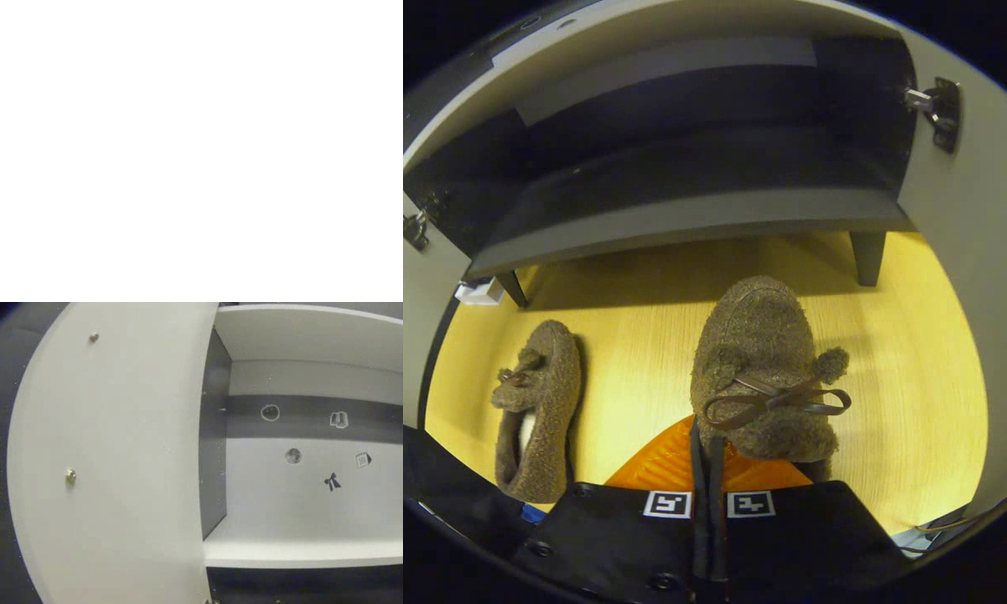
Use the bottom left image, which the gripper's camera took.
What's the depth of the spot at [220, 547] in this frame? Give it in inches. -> 14 in.
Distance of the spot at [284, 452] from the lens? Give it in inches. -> 22 in.
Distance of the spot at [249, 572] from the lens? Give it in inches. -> 19 in.
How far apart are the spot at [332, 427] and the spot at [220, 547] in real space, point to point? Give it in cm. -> 40 cm.
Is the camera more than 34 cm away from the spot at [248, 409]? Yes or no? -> Yes.
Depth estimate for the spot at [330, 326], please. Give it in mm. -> 400 mm.
